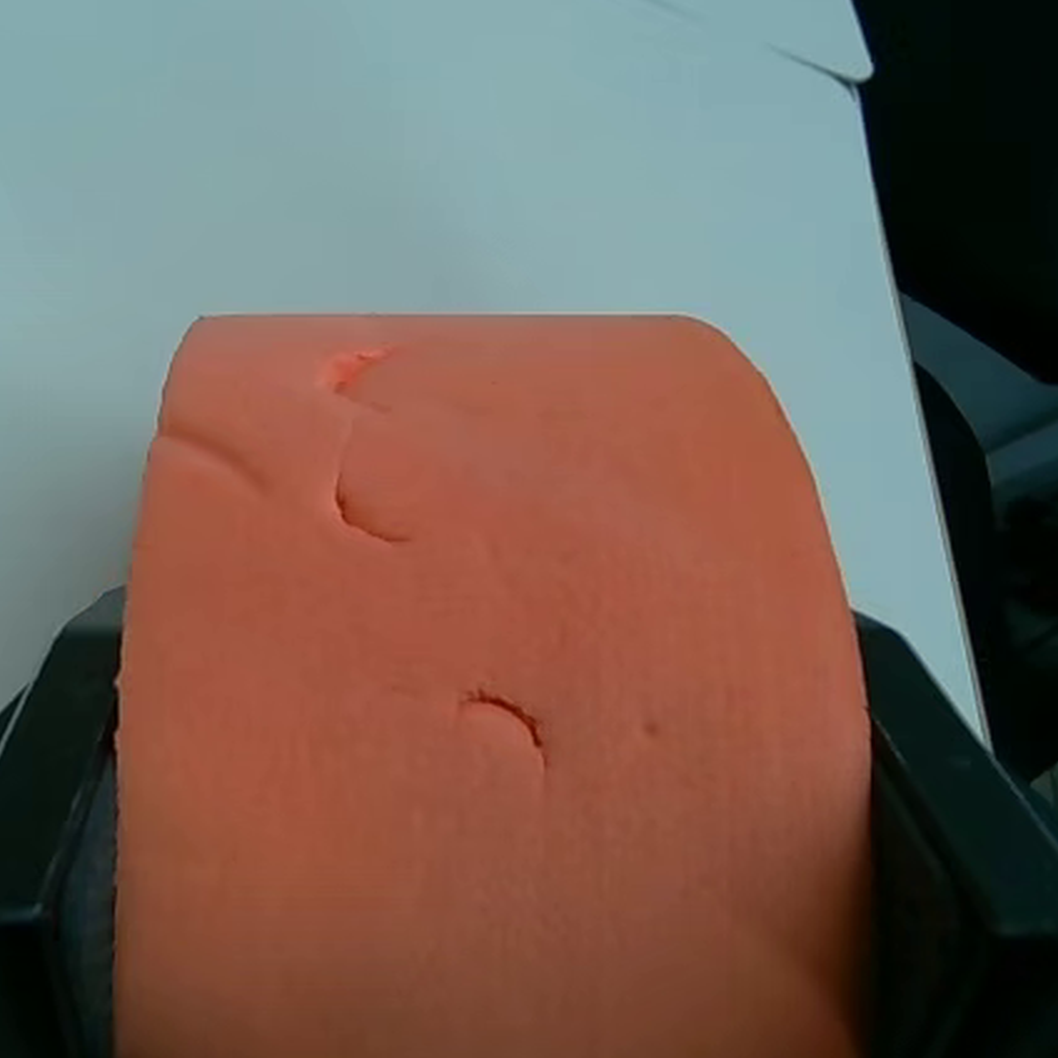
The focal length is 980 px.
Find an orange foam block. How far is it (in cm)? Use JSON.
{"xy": [490, 652], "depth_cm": 6.4}
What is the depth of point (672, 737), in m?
0.063
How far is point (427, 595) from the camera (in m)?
0.066
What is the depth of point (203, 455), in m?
0.072
